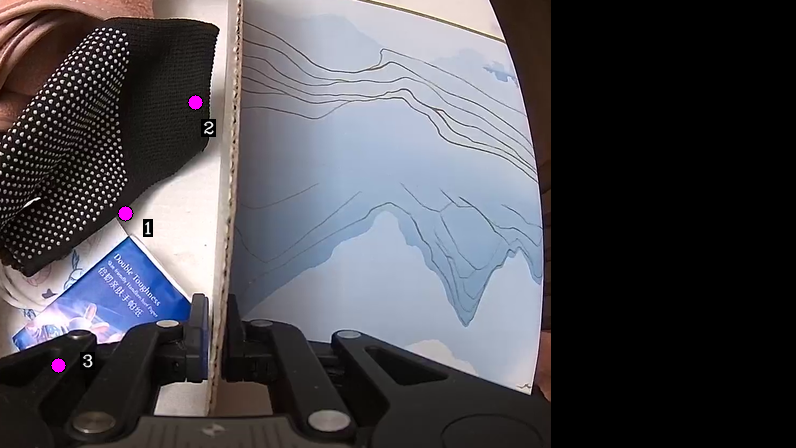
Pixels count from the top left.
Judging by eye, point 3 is 6.4 centimetres from the camera.
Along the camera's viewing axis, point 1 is 18.0 centimetres out.
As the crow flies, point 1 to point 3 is 12.4 centimetres.
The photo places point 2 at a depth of 17.0 centimetres.
